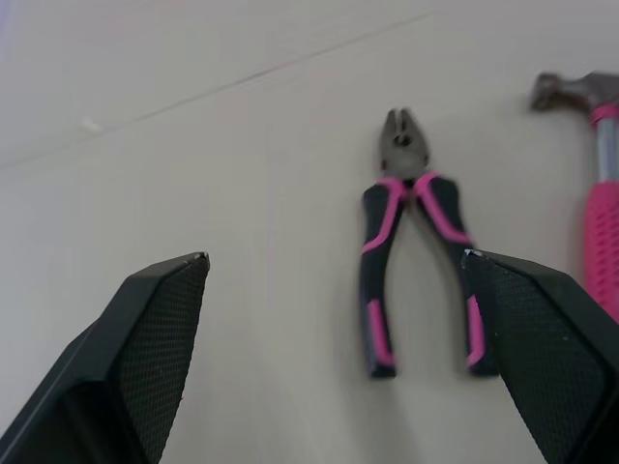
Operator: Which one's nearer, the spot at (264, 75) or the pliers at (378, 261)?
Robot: The pliers at (378, 261).
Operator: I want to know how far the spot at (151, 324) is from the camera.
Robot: 0.067m.
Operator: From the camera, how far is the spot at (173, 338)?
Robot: 0.078m.
